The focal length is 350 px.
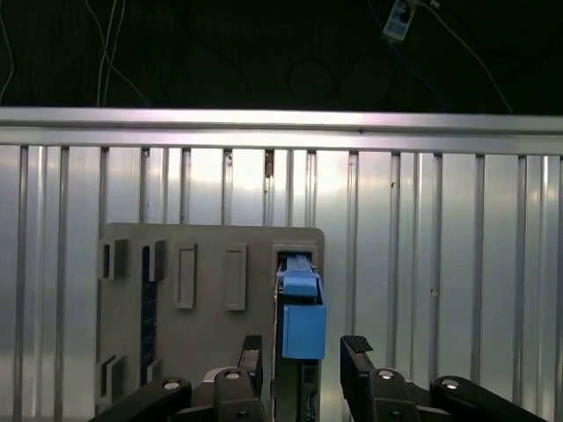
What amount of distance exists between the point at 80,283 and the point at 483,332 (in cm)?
38.8

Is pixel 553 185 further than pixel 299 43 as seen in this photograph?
No

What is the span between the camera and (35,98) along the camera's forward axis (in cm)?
118.0

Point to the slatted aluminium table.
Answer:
(440, 265)

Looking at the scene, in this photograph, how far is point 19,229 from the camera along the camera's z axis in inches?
13.20

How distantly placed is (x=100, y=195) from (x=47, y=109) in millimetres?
100

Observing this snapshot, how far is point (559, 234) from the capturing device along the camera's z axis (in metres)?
0.327

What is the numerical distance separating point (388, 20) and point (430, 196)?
1052 millimetres

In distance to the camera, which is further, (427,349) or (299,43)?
(299,43)

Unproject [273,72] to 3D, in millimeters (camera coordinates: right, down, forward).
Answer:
(-23, -476, 1151)

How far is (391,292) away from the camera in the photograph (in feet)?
1.085

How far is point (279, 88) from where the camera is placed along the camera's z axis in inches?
45.17

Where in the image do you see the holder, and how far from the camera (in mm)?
(212, 300), 322 mm

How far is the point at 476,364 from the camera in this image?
328mm

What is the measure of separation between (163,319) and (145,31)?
1164 millimetres

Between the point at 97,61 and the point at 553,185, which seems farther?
the point at 97,61

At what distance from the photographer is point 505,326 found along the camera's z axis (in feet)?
1.072

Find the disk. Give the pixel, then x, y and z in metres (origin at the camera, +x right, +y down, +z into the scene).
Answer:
(303, 324), at (0.012, 0.053, 0.170)

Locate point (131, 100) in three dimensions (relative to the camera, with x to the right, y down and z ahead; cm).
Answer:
(-50.0, -38.9, 116.6)

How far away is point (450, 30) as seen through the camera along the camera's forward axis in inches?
45.11
